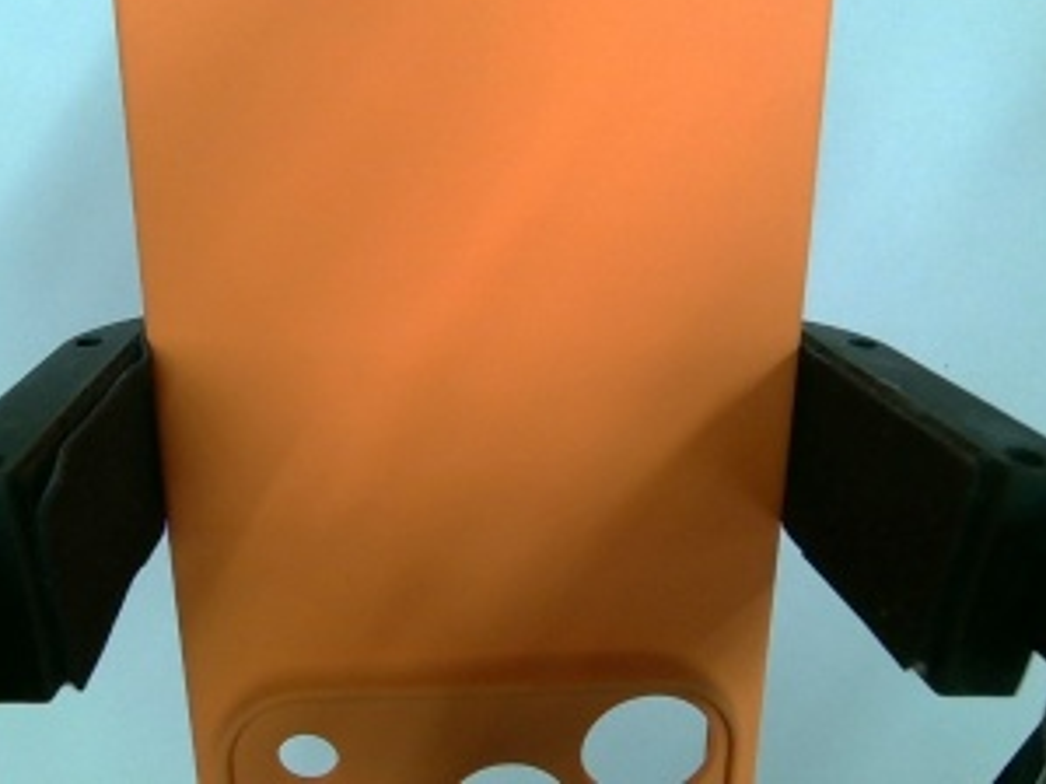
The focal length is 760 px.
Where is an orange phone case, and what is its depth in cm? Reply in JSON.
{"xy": [474, 138], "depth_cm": 7.7}
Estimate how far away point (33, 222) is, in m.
0.195
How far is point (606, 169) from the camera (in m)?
0.079
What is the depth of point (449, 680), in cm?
9.0
